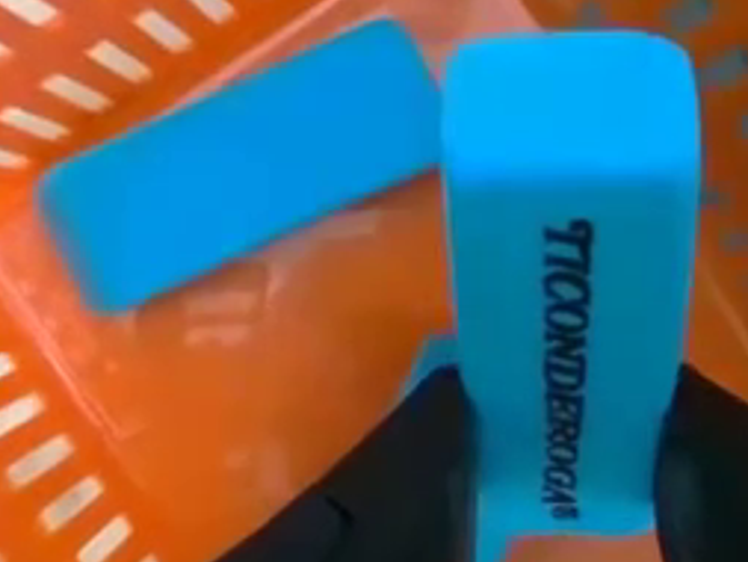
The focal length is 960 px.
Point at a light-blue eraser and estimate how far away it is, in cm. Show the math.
Location: (303, 137)
Edges: (213, 92), (279, 234)
Size in the image = √((279 − 213)² + (234 − 92)²) = 157 px
Actual size ≈ 2.2 cm
Distance = focal length × actual size ÷ size in the image = 960 × 2.2 ÷ 157 = 13.5 cm
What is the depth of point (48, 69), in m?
0.119
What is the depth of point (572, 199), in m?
0.072
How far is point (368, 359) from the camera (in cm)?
14.3
